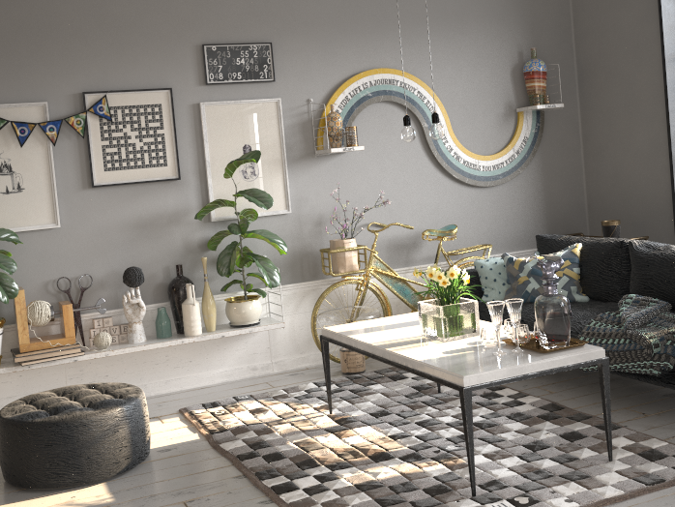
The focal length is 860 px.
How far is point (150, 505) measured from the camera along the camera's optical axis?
12.3 feet

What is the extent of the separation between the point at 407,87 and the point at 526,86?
3.39 ft

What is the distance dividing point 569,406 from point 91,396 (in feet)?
8.17

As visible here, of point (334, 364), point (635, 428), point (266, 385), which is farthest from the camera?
point (334, 364)

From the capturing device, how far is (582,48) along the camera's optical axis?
683 centimetres

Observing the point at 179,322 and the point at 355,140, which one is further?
the point at 355,140

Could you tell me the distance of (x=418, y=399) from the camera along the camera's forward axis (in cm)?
495

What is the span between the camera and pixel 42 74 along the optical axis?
207 inches

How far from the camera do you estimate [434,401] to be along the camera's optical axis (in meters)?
4.88

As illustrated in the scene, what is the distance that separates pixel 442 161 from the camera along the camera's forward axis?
21.1 feet

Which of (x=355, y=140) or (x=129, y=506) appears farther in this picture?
(x=355, y=140)

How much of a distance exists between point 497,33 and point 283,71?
182 cm

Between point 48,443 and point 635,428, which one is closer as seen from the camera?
point 48,443

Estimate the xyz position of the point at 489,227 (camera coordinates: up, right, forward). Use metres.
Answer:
(0.20, 1.18, 6.67)

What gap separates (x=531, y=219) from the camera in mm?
6832

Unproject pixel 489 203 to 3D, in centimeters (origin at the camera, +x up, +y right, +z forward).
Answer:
(39, 118, 666)

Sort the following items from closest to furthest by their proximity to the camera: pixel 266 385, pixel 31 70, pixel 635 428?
pixel 635 428 < pixel 31 70 < pixel 266 385

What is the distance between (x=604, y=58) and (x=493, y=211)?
1465mm

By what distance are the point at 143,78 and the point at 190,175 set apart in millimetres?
701

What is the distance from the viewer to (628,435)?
13.3 ft

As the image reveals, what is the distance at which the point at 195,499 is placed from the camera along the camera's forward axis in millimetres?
3763

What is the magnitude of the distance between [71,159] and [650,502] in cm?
384

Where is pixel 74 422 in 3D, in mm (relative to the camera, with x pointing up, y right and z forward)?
(-778, -1214, 3973)
